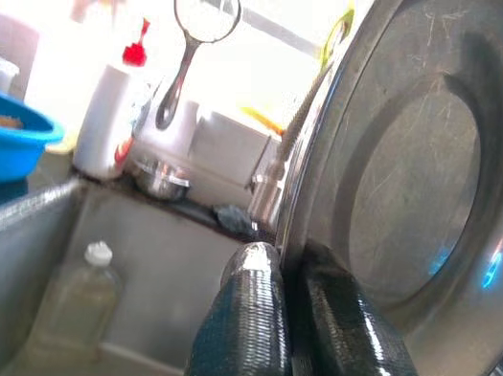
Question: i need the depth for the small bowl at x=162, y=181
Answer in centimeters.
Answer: About 48.9 centimeters from the camera.

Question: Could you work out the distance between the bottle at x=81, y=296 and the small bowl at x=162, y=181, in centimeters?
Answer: About 17.0 centimeters.

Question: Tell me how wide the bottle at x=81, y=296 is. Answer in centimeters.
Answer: Approximately 8.0 centimeters.

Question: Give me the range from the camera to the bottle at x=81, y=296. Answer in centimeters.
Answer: Its depth is about 45.1 centimeters.

